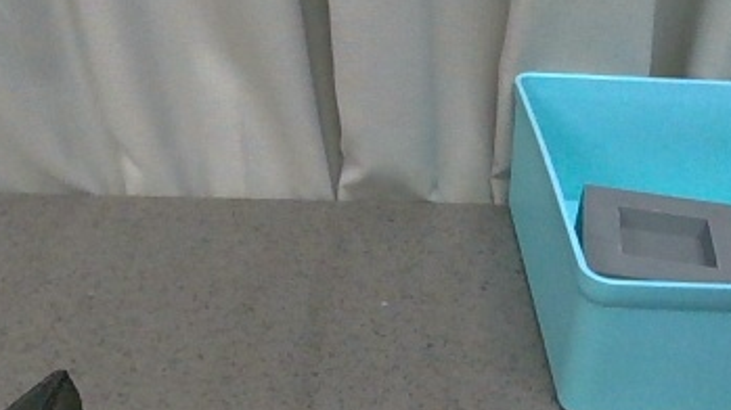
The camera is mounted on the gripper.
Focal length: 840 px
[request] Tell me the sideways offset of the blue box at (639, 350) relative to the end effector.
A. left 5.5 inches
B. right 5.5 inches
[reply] B.
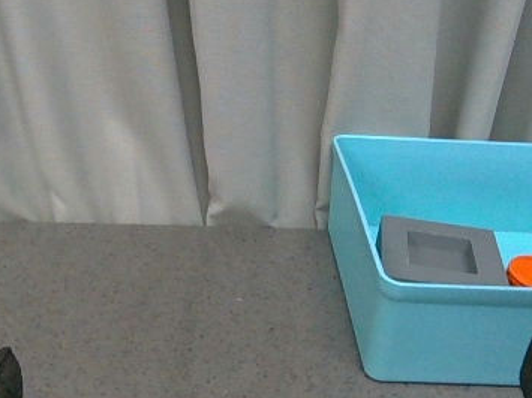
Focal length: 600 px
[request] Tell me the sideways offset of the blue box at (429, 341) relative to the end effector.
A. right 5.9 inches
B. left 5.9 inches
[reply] A.
